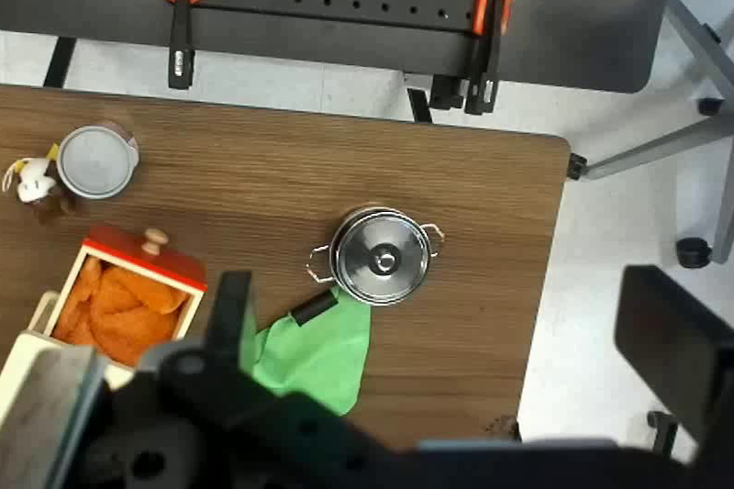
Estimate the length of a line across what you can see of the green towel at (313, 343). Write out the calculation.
Physical size ≈ 11.0 cm
Opposite edges: (268, 328), (364, 360)
Size in the image = √((364 − 268)² + (360 − 328)²) = 101 px
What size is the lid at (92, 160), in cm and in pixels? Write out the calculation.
Physical size ≈ 6.5 cm
Opposite edges: (61, 146), (129, 178)
Size in the image = √((129 − 61)² + (178 − 146)²) = 75 px
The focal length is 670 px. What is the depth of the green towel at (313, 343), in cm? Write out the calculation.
Distance from the camera = focal length × physical size ÷ size in the image = 670 × 11.0 ÷ 101 = 73.0 cm
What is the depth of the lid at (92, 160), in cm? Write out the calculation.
Distance from the camera = focal length × physical size ÷ size in the image = 670 × 6.5 ÷ 75 = 58.1 cm
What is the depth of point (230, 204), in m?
0.69
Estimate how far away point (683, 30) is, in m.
1.25
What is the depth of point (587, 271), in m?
1.55
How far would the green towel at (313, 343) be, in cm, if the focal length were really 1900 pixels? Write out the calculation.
Distance from the camera = focal length × physical size ÷ size in the image = 1900 × 11.0 ÷ 101 = 206.9 cm
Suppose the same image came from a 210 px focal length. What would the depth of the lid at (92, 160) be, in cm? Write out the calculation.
Distance from the camera = focal length × physical size ÷ size in the image = 210 × 6.5 ÷ 75 = 18.2 cm
